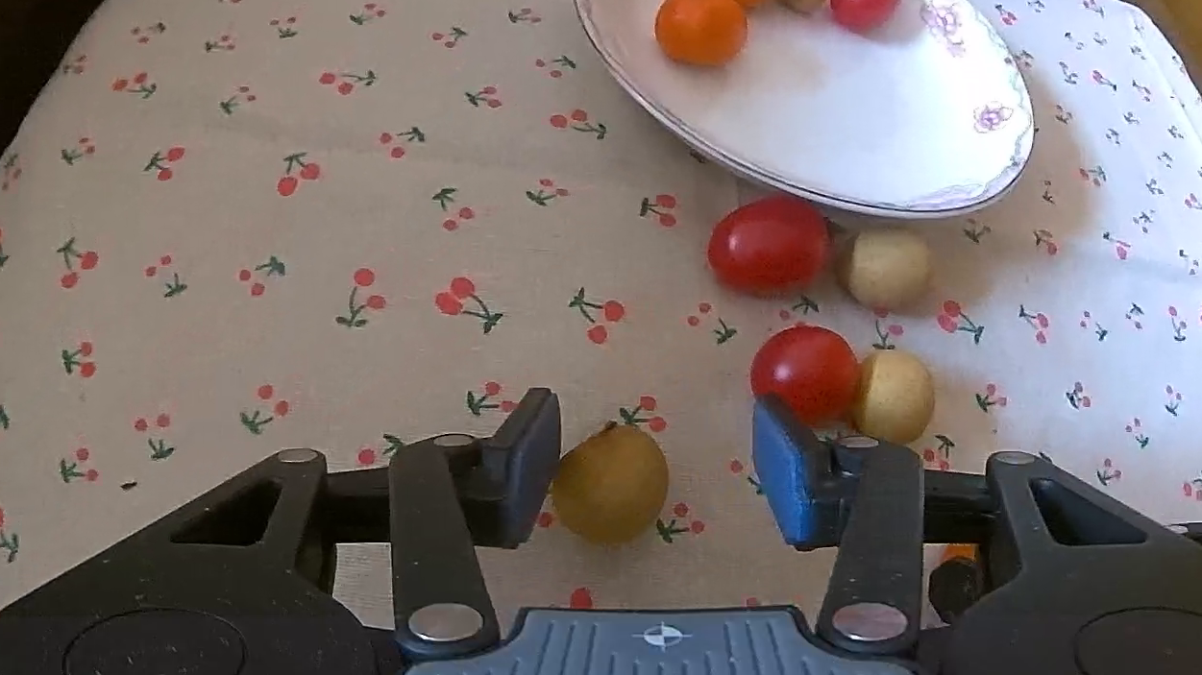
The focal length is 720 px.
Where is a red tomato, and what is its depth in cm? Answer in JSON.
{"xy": [772, 242], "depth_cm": 20.8}
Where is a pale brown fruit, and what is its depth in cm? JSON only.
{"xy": [613, 481], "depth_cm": 15.8}
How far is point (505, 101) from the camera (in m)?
0.240
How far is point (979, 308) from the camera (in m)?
0.240
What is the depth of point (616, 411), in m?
0.191
